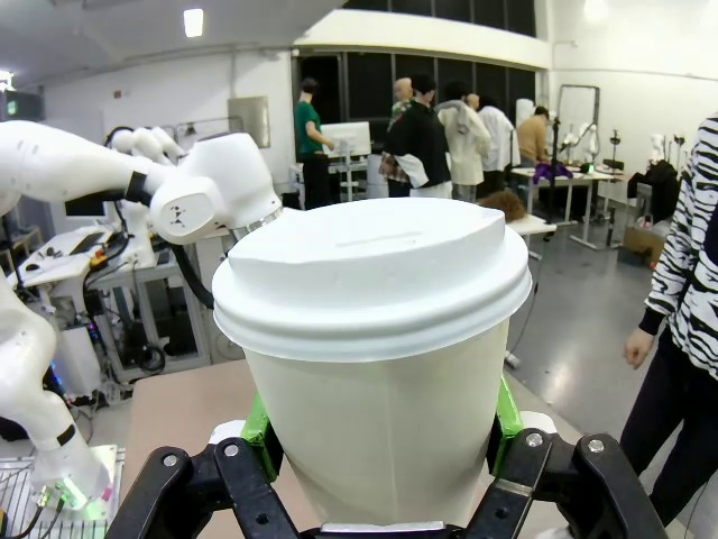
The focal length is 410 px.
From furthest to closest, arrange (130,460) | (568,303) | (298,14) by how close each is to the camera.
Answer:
(298,14) → (568,303) → (130,460)

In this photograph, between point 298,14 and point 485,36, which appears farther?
point 485,36

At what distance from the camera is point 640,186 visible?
3494mm

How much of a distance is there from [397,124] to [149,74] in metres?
4.363

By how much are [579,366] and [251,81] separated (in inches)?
228.24

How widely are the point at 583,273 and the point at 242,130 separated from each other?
5.088 m

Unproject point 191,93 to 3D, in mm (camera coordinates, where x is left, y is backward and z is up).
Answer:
(2512, -5332, 2757)

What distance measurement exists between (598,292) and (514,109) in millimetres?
5322

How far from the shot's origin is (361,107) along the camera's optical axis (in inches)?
247.85

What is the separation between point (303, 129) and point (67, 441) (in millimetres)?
3910

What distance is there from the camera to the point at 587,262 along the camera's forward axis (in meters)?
3.848

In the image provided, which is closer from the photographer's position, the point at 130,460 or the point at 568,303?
the point at 130,460

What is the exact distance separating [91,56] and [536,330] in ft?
18.365

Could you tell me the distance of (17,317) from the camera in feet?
1.861

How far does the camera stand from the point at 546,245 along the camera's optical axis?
435.3cm

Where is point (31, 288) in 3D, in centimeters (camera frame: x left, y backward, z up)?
(179.0, -172.2, -5.3)

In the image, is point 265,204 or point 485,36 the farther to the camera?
point 485,36

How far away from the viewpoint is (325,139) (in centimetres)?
405.3

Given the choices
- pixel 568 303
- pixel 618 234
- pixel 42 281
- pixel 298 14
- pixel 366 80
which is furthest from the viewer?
pixel 366 80

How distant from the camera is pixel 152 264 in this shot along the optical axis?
1957mm

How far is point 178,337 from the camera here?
252.3 centimetres

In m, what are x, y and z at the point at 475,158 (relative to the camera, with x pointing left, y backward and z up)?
(-0.979, -3.274, 1.010)

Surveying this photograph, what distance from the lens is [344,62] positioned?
5.957m
